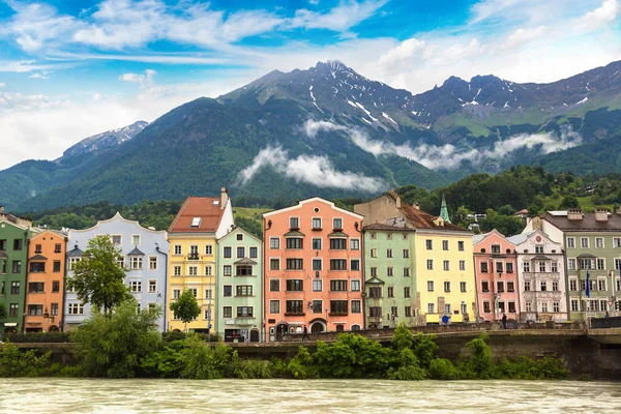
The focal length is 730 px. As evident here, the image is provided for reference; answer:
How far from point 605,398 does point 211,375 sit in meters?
29.8

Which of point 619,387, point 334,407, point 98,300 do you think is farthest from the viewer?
point 98,300

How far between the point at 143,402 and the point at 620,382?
124ft

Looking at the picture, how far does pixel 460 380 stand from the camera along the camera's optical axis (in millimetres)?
58219

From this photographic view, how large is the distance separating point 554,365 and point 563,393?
35.6 ft

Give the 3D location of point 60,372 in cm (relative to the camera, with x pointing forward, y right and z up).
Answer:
(6147, -2114, -1396)

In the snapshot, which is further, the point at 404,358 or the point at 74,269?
the point at 74,269

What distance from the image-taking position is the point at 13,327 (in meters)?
79.6

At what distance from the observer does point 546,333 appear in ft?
197

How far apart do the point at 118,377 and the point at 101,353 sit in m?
2.37

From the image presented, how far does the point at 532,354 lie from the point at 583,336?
4398 mm

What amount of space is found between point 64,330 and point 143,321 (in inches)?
908

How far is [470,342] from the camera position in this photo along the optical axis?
59.4 m

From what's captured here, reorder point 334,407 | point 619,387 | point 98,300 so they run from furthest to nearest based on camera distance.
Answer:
1. point 98,300
2. point 619,387
3. point 334,407

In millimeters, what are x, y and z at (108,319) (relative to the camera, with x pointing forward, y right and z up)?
(60062, -16723, -9281)

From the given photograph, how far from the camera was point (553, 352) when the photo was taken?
60.5 m

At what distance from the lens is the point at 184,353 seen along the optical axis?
2375 inches

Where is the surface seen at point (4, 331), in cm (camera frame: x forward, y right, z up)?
(7931, -3338, -1361)

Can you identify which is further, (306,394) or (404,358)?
(404,358)

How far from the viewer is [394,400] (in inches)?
1802

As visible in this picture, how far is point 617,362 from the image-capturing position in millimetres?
59562

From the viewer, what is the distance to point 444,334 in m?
60.9
